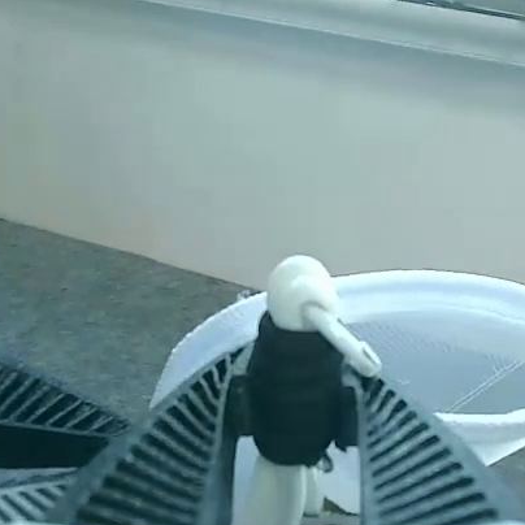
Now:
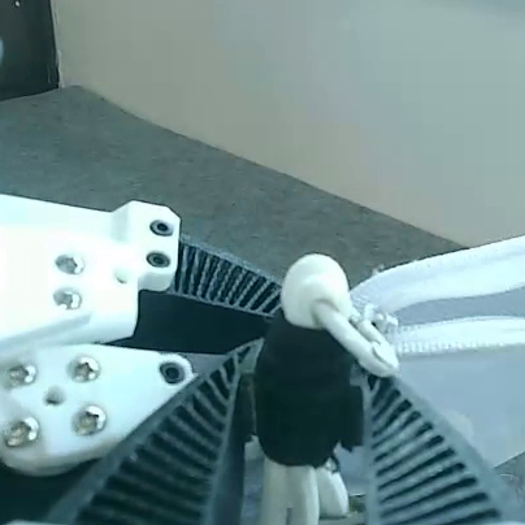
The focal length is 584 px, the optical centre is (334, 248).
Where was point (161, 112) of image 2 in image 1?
out of view
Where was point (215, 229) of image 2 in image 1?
[41, 318]
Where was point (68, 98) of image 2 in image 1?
out of view
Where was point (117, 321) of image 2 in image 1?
out of view
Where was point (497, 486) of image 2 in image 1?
on the gripper
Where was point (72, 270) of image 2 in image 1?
out of view
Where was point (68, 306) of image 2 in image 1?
out of view
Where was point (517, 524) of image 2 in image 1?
on the gripper
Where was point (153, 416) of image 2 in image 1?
on the gripper
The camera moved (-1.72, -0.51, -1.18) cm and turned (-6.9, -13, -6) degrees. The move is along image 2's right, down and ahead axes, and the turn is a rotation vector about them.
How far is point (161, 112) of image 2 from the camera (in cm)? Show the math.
Match in image 1: out of view, so can't triangulate
Depth by eye ≈ 71.8 cm
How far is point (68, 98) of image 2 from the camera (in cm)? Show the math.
Match in image 1: out of view, so can't triangulate
Depth by eye ≈ 72.9 cm
